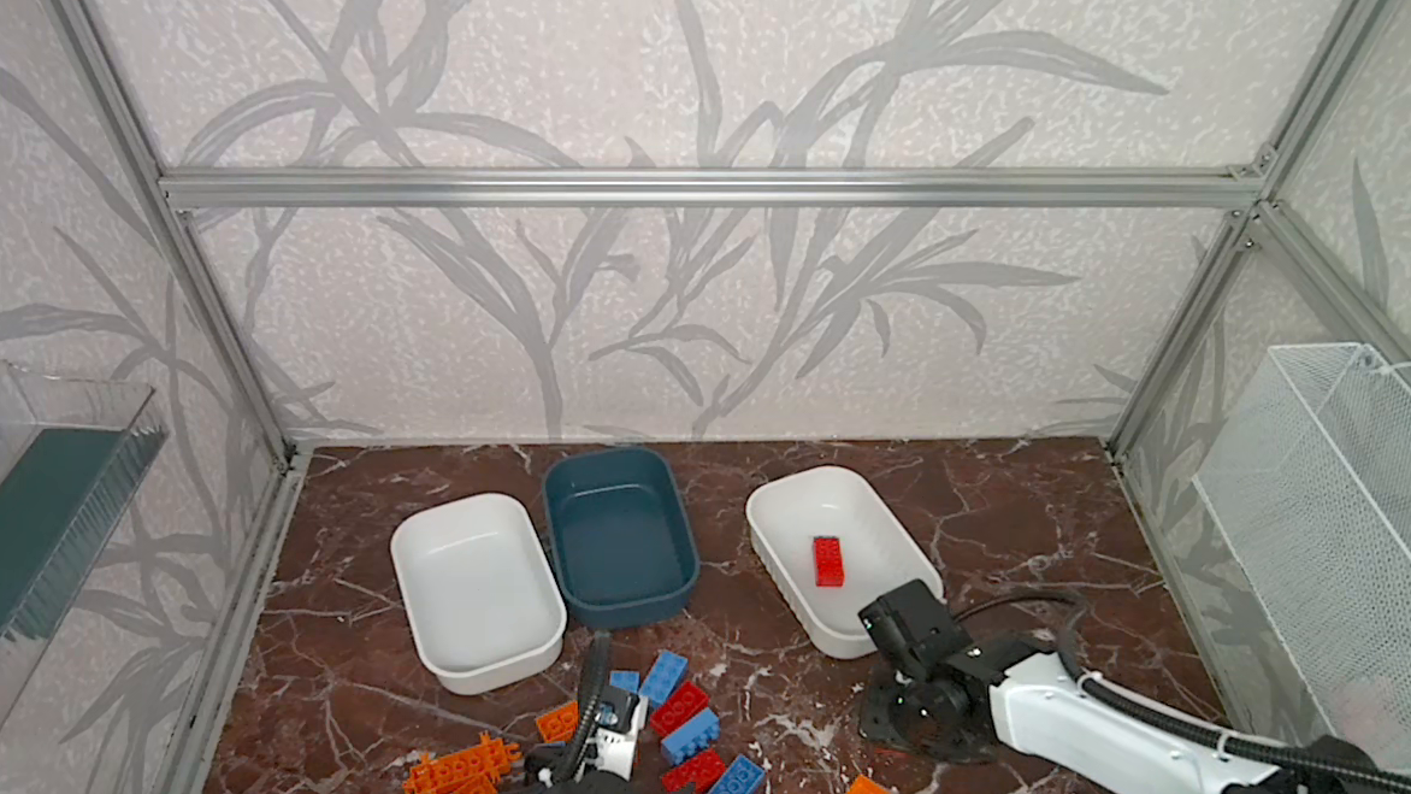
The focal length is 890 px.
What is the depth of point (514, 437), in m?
1.26
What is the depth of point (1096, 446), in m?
1.24
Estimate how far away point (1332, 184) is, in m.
0.90
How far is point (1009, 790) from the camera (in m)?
0.92
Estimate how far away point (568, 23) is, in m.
0.86
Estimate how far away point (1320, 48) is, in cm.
86.6
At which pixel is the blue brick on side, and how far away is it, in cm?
(686, 740), 92.5 cm
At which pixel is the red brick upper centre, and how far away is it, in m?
(689, 698), 0.964 m
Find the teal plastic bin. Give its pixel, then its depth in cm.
(626, 536), 109.9 cm
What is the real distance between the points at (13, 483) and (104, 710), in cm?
27.5
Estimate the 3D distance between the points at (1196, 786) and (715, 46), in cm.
76.4
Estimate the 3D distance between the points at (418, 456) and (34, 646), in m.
0.62
